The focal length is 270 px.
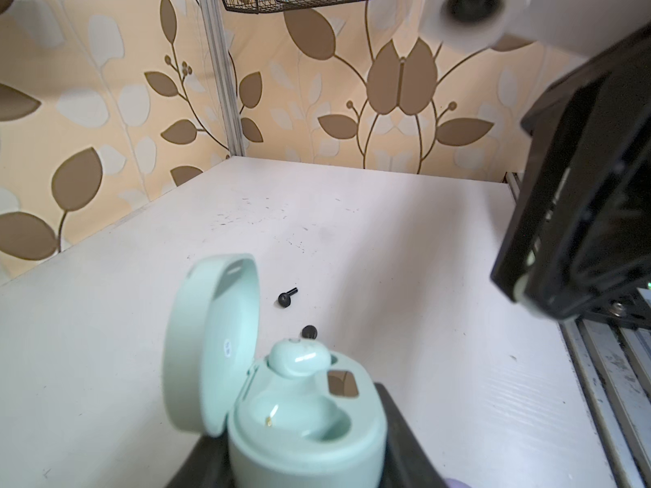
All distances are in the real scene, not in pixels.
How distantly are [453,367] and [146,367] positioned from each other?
0.31m

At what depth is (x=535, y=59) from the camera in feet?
1.75

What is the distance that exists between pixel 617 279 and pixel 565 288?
0.01 m

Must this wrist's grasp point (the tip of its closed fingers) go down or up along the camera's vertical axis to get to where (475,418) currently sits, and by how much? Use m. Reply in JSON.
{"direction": "down", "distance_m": 0.085}

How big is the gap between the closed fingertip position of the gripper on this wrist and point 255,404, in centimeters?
3.0

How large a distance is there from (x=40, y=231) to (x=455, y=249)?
2.196 ft

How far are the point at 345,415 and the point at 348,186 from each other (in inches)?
22.07

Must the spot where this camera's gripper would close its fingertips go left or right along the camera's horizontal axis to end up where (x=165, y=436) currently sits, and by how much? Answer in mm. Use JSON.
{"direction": "left", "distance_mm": 128}

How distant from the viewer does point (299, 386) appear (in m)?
0.08

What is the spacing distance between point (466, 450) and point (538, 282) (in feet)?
0.59

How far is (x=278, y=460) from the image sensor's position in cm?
5.4

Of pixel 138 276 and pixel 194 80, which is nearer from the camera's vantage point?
pixel 138 276

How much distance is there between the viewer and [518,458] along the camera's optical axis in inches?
8.43

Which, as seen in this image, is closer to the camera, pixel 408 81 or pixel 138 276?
pixel 138 276

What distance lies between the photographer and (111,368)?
26.9 centimetres

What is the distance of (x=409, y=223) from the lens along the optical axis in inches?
18.80

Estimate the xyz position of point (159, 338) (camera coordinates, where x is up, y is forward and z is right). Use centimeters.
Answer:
(-10.0, 29.7, -18.9)

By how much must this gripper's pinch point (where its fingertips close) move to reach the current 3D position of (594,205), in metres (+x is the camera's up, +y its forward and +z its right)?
(0.063, 0.002, 0.095)

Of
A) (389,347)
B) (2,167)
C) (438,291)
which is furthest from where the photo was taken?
(2,167)

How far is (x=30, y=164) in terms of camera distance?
403mm

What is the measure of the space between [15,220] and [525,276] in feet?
2.08

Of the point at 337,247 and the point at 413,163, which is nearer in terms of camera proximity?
the point at 337,247

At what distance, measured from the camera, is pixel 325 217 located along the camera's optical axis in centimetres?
50.1

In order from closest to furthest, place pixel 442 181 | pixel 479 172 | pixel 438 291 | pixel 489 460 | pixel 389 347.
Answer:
pixel 489 460 < pixel 389 347 < pixel 438 291 < pixel 442 181 < pixel 479 172

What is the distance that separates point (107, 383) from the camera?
25.7 centimetres

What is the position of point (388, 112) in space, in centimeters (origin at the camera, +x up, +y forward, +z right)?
(29.4, 66.3, 14.9)

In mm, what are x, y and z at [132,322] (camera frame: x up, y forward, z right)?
(-89, 316, -236)
